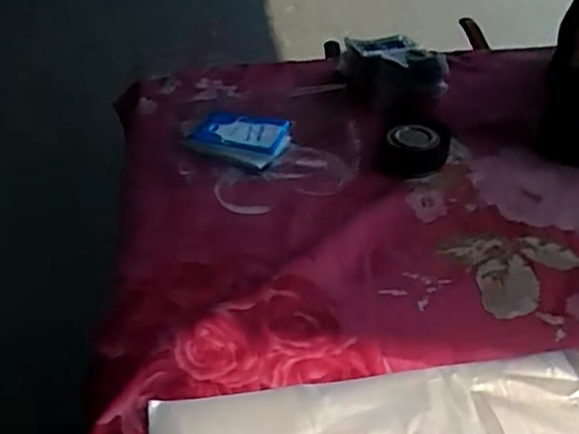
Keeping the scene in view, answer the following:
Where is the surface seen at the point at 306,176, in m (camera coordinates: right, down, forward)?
(0.016, -0.038, 0.629)

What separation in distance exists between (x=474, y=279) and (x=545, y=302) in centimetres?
5.4

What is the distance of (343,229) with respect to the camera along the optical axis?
1.850ft

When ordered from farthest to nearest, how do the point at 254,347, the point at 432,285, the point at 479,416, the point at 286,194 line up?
the point at 286,194, the point at 432,285, the point at 254,347, the point at 479,416

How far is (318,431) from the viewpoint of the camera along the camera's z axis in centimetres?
42.1

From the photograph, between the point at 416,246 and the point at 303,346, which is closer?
the point at 303,346

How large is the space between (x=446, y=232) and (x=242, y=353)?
0.21 metres

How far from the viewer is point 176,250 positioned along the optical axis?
557 mm

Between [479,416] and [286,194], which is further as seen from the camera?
[286,194]

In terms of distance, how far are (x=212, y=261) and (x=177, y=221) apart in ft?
0.21

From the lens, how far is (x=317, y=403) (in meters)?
0.44

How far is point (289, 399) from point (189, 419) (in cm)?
6.6

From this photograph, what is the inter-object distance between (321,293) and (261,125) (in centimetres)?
22.5

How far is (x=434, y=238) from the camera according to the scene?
56.3 cm

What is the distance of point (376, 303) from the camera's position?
51.1 centimetres

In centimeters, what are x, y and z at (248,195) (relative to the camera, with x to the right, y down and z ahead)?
(-3.7, -1.9, 61.0)

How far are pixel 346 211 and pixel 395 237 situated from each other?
5.0 cm

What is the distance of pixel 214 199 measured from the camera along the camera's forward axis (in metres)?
0.62

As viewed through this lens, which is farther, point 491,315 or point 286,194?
point 286,194

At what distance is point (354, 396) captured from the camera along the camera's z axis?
0.44 m

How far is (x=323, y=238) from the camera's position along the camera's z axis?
0.56m

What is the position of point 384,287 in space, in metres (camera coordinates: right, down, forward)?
(0.074, 0.055, 0.524)

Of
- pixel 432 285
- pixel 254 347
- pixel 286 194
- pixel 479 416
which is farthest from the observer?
pixel 286 194
